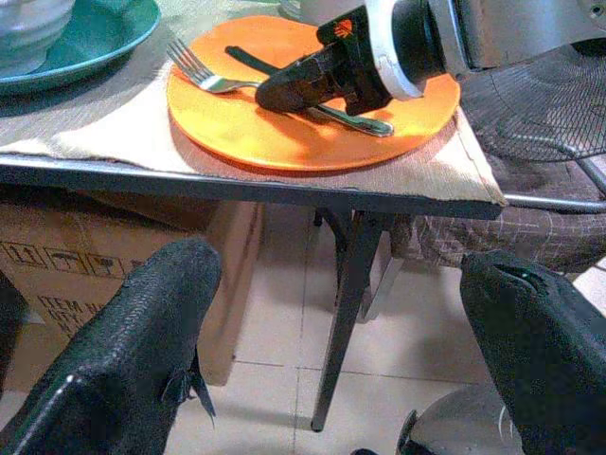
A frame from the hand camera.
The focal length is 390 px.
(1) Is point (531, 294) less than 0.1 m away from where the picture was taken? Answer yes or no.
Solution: yes
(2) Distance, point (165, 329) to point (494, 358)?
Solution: Around 0.070 m, point to point.
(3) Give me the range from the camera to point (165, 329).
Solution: 0.068 m or so.
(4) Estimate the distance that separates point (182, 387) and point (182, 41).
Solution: Estimated: 0.358 m.
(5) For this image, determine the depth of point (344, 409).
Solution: It's 0.811 m away.
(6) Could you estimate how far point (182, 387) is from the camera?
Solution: Close to 0.074 m.
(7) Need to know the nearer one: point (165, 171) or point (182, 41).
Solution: Point (165, 171) is nearer.
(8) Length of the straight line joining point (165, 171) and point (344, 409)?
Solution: Close to 0.730 m.
